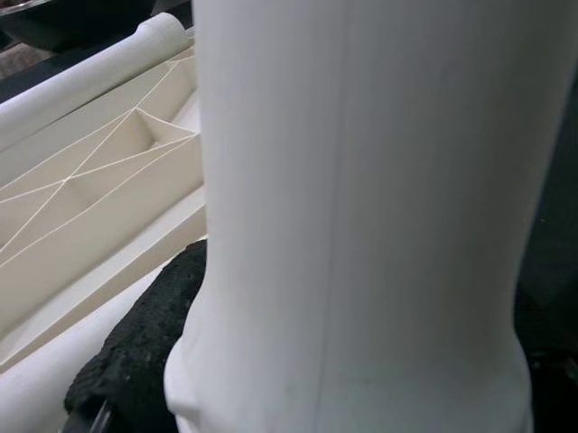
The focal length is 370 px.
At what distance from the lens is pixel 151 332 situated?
6.3cm

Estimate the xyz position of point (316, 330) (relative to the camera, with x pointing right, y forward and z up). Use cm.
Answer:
(0.3, 5.8, -1.8)

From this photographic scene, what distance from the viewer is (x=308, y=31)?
0.048 metres

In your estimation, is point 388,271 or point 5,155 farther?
point 5,155

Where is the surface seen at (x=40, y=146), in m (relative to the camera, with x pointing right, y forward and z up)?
(-0.208, 0.297, 0.057)

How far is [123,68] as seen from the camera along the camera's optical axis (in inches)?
12.57

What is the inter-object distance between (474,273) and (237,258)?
0.126ft

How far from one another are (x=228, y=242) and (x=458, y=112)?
0.040 meters

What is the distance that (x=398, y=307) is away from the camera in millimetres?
57

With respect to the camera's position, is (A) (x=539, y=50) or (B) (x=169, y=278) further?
(B) (x=169, y=278)

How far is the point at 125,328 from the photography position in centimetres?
6.3

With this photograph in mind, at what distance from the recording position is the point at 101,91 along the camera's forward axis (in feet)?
1.027

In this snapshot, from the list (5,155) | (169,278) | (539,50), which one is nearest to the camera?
(539,50)

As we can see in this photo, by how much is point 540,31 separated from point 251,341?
0.058m

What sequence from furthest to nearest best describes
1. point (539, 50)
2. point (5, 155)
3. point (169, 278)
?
point (5, 155) → point (169, 278) → point (539, 50)

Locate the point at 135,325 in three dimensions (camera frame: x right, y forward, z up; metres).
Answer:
(-0.028, 0.064, -0.019)

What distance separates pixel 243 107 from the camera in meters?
0.055

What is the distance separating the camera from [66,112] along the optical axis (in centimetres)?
30.3

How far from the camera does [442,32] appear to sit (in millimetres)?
46

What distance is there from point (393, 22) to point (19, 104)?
349 millimetres
